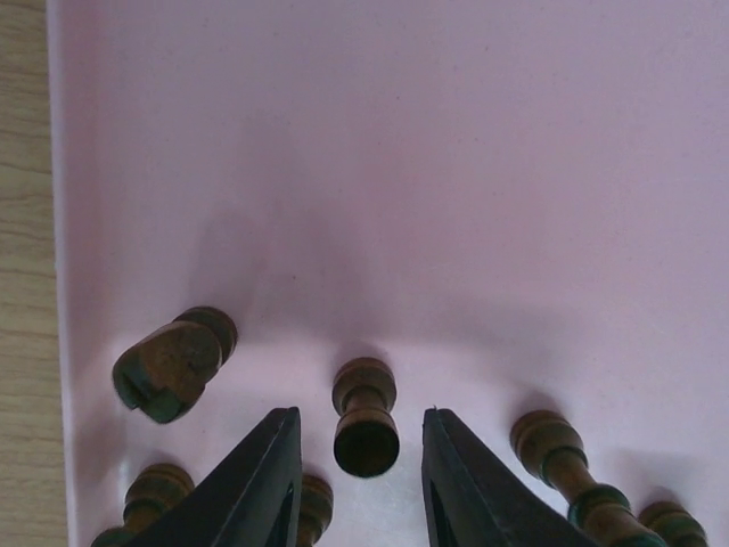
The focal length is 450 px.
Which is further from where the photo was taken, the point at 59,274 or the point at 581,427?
the point at 581,427

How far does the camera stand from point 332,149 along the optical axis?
0.110 m

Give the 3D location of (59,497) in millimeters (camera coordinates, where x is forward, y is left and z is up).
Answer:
(129, 88, -65)

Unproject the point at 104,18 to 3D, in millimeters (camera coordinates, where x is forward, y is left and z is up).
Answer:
(103, 60, 60)

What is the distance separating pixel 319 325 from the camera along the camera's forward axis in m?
0.117

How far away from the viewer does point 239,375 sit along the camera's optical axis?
0.392ft

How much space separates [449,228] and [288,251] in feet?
0.135

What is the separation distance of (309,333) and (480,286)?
46mm

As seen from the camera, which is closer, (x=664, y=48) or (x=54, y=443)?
(x=664, y=48)

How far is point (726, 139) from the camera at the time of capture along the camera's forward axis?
109 millimetres

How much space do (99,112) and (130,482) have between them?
99 mm

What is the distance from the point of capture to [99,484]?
120 millimetres

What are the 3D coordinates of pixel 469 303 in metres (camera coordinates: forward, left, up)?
(0.116, -0.029, -0.007)

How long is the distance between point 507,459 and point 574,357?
34 millimetres

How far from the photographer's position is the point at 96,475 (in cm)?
11.9

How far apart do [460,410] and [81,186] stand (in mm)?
112

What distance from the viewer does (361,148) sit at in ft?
0.359

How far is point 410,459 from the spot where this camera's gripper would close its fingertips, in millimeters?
36

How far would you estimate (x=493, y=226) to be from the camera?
4.45 inches

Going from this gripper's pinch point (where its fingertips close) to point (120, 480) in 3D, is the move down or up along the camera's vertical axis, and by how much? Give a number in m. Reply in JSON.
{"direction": "down", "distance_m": 0.023}

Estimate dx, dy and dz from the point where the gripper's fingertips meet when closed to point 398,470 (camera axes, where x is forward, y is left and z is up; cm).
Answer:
(3.0, -1.0, -2.0)

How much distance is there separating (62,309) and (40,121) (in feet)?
0.158

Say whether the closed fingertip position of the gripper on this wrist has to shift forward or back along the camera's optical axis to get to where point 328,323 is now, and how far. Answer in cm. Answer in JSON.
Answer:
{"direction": "forward", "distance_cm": 2.2}

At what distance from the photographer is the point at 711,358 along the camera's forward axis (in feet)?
0.391
